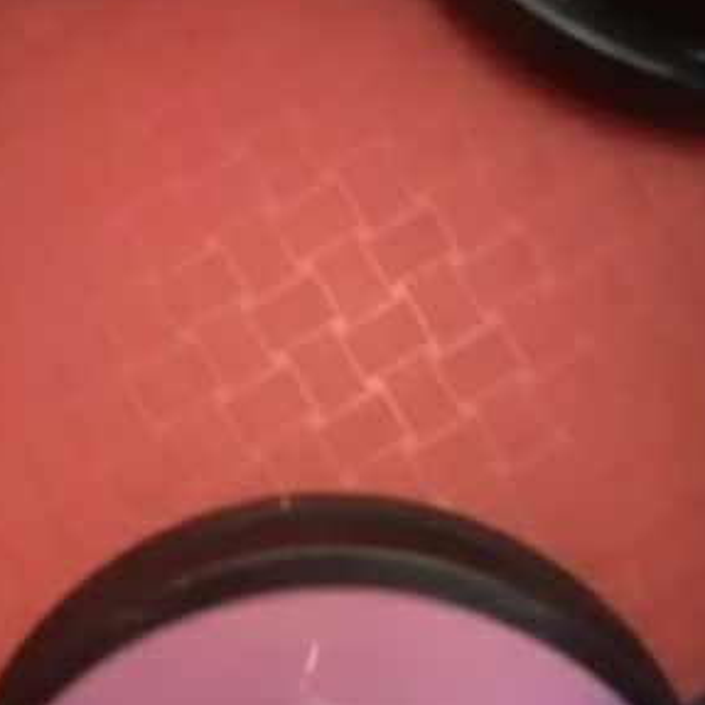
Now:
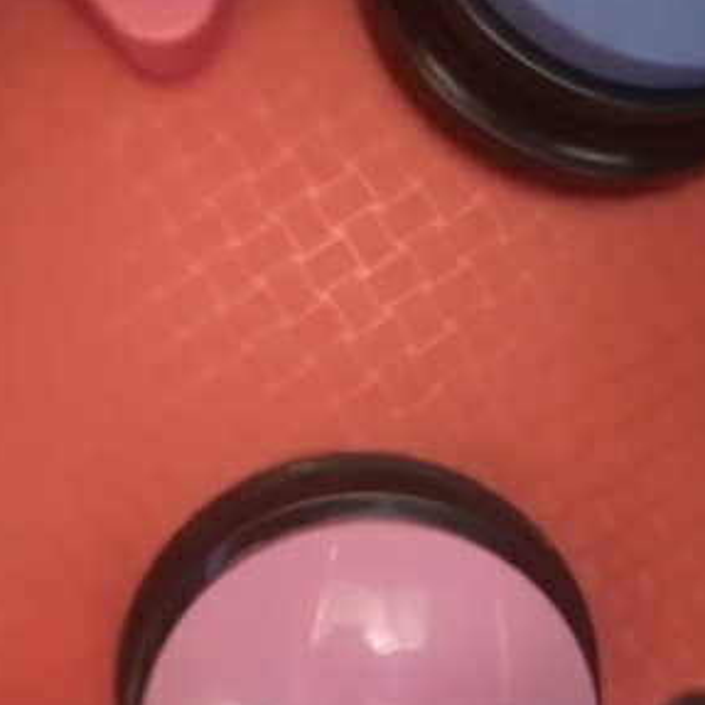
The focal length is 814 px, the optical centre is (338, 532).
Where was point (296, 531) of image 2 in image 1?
moved
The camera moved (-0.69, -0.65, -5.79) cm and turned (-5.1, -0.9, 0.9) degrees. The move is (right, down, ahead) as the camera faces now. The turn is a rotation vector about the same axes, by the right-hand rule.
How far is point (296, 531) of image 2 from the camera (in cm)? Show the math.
In image 1: it moved, so can't triangulate
Depth by eye ~ 12.1 cm
